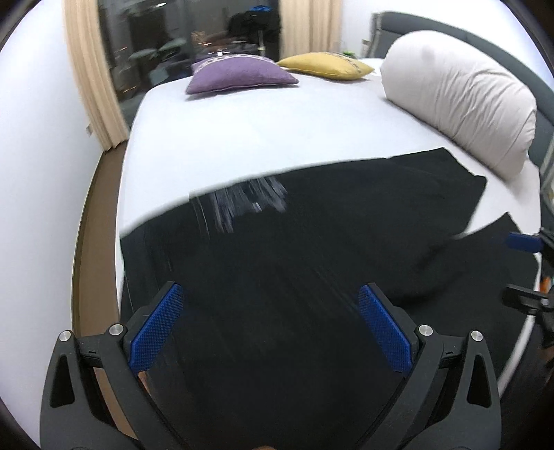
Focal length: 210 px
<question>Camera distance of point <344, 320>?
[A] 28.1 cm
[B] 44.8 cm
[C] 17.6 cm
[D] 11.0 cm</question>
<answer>C</answer>
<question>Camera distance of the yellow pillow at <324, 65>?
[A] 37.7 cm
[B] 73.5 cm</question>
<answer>B</answer>
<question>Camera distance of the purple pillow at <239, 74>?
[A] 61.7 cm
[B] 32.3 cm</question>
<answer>A</answer>
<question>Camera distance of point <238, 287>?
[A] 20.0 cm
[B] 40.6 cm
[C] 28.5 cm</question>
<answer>A</answer>
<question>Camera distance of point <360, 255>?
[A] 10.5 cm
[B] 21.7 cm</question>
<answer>B</answer>
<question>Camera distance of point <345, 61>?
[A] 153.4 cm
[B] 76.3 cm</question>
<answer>B</answer>
